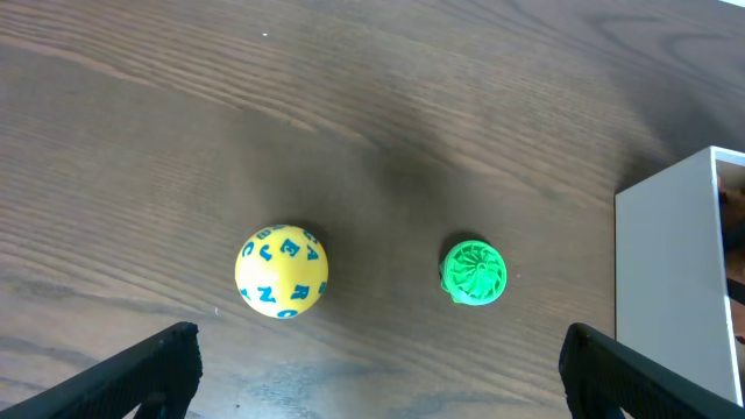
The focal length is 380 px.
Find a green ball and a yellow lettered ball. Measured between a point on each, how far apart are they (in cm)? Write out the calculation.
Green ball: at (474, 272), depth: about 30.1 cm
Yellow lettered ball: at (282, 271), depth: about 24.8 cm
Offset in the image plane: about 14.0 cm
Depth offset = 30.1 - 24.8 = 5.3 cm
Distance = sqrt(offset in the image plane^2 + depth offset^2) = sqrt(14.0^2 + 5.3^2) = 15.0 cm
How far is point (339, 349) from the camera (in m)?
0.296
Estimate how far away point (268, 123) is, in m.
0.353
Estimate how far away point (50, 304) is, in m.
0.282
